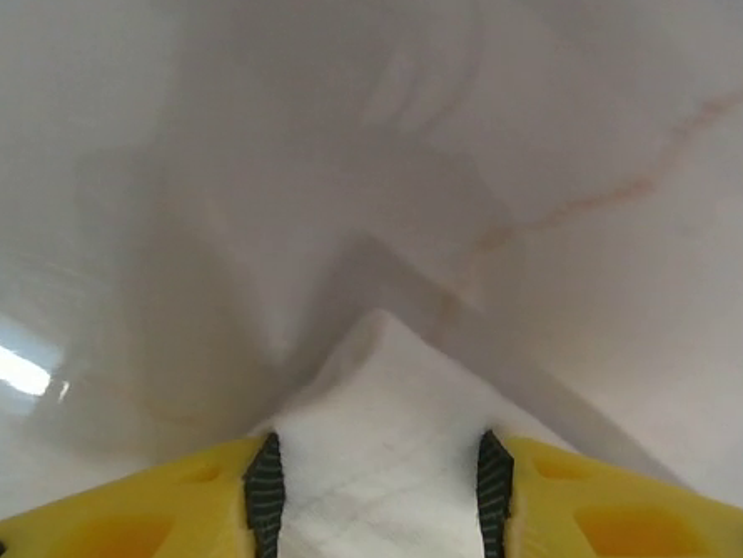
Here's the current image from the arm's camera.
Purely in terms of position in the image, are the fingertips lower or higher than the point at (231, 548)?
higher
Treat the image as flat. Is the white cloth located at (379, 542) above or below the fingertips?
below
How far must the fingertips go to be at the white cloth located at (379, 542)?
1.9 cm
